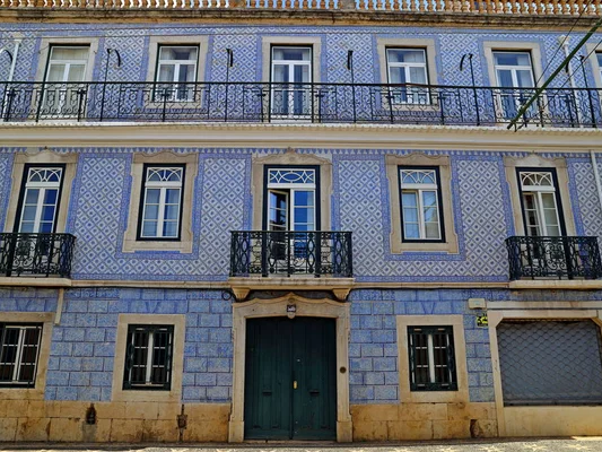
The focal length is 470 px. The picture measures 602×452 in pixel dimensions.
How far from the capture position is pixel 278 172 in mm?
9158

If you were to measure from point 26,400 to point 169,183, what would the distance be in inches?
177

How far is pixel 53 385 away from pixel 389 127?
766cm

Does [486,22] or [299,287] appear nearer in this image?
[299,287]

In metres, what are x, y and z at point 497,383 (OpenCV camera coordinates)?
(3.42, 2.74, 8.17)

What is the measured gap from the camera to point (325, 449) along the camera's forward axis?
24.0 ft

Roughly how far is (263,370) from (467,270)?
4.11m

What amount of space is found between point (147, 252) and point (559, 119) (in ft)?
28.3

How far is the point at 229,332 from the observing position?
8.24 meters

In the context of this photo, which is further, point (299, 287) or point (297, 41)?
point (297, 41)

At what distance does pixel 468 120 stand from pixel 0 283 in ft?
30.7

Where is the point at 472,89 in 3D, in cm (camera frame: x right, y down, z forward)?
(357, -283, 976)

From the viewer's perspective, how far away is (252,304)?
831 cm

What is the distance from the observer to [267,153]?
919 cm

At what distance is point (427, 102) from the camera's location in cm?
972

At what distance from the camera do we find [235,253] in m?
8.37

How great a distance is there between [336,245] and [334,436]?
3.27 m

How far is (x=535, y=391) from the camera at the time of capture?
27.3 ft

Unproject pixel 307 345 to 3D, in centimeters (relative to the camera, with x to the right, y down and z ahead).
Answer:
(12, 214, 838)

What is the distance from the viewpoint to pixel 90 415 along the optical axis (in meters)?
7.85

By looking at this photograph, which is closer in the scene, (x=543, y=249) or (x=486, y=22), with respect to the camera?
(x=543, y=249)
